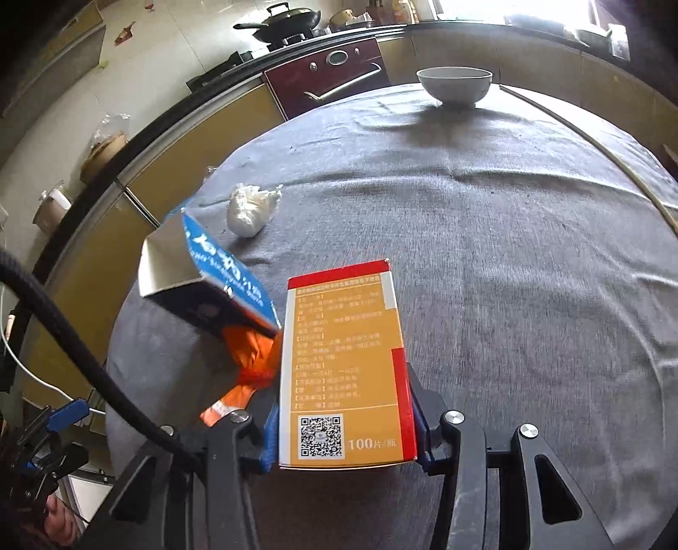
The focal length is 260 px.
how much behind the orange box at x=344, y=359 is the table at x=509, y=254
Roughly 5.2 centimetres
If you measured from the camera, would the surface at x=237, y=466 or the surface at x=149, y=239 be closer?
The surface at x=237, y=466
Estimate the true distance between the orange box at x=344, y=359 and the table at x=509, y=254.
Roughly 12.9 centimetres
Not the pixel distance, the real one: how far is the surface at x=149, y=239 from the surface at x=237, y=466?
Roughly 13.3 centimetres
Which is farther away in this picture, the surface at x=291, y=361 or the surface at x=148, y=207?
The surface at x=148, y=207
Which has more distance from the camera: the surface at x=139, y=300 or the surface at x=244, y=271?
The surface at x=139, y=300
